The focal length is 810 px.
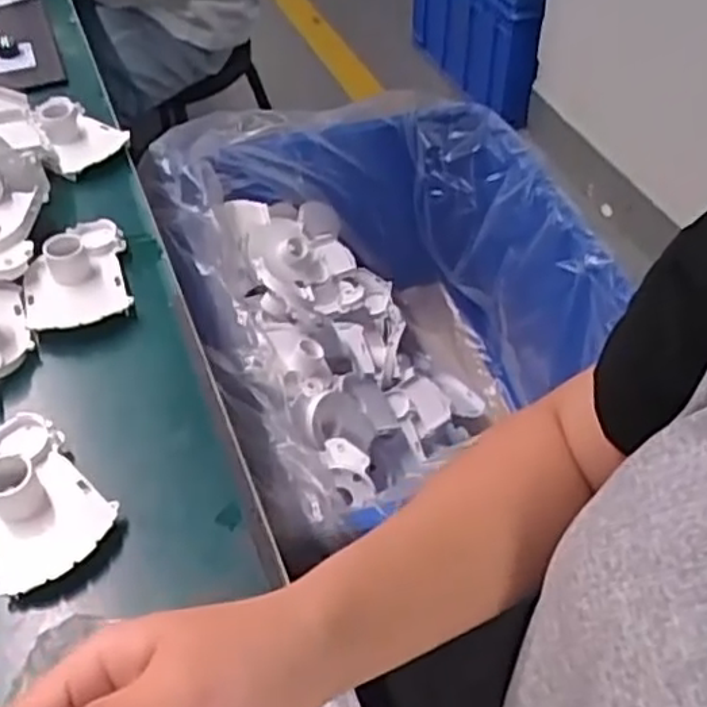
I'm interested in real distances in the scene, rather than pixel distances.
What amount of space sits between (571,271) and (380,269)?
304 millimetres

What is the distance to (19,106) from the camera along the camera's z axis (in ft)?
2.165

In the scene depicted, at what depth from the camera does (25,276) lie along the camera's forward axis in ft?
1.779

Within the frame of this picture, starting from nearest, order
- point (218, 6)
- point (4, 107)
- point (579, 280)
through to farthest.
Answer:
1. point (4, 107)
2. point (579, 280)
3. point (218, 6)

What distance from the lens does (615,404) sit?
1.170 feet

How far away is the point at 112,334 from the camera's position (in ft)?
1.752

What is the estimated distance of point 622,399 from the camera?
35.3cm

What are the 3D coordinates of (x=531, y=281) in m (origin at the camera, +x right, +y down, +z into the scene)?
(0.191, -0.077, 0.876)

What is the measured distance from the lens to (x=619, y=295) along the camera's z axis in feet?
2.444

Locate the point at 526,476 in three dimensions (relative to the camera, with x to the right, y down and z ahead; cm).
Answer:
(7.9, 5.6, 37.3)

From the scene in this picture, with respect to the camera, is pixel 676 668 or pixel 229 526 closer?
pixel 676 668

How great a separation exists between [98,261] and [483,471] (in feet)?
1.052

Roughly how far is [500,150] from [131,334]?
1.701 feet

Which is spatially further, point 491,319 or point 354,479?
point 491,319

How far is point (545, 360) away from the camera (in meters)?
0.892

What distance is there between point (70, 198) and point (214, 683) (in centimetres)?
45.7

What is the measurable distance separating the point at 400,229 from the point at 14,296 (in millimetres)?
580

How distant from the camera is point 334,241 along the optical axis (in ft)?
3.164

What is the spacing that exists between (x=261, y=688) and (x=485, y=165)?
29.06 inches

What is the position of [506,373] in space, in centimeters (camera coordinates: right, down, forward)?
(18.8, 2.5, 100.8)

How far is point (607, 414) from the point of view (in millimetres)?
360

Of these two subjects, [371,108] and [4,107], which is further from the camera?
[371,108]

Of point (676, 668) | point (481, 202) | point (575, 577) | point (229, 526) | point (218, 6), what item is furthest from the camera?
point (218, 6)
